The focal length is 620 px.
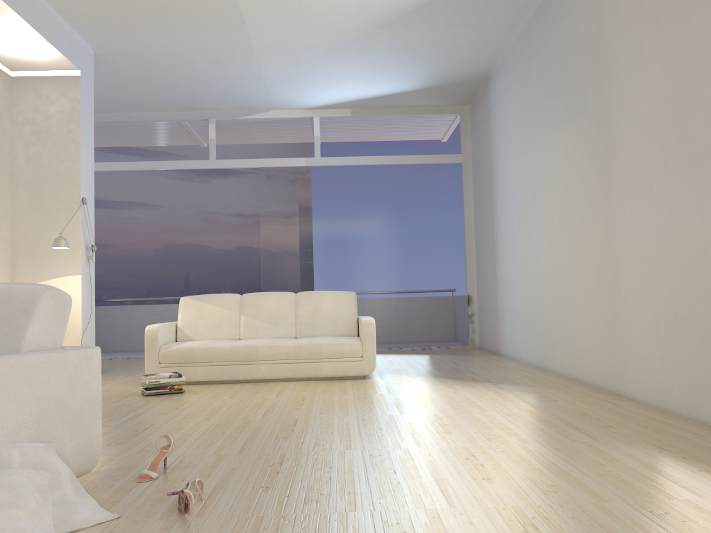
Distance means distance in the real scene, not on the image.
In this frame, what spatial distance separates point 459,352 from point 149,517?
659 cm

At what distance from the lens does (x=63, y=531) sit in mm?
2015

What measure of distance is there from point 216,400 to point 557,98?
3.93 metres

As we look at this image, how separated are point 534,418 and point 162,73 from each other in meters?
6.08

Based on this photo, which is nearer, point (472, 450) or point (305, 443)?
point (472, 450)

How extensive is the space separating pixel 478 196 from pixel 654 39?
488 cm

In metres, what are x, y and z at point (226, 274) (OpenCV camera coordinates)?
(-3.06, 0.19, 14.64)

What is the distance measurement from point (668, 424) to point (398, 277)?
5.75 metres

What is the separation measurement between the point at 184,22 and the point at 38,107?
179 cm

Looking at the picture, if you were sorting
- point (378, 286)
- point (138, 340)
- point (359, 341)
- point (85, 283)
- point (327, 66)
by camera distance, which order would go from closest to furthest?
point (359, 341) < point (85, 283) < point (327, 66) < point (378, 286) < point (138, 340)

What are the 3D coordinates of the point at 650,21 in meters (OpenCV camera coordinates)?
(1.86, -1.55, 3.89)

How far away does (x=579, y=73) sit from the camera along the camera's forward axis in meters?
5.03

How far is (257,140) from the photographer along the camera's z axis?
10.4 metres

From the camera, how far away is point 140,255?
1327 centimetres

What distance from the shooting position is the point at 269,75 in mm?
7708

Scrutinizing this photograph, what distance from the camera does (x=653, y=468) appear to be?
2586mm

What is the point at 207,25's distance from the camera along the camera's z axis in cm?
626

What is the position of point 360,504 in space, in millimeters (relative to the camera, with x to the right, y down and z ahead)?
(19, 864, 2237)

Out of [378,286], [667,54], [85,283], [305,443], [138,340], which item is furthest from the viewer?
[138,340]

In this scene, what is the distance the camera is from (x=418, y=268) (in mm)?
9039

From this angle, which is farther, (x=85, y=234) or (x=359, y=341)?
(x=85, y=234)

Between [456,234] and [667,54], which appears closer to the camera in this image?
[667,54]

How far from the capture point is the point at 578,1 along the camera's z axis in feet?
16.5
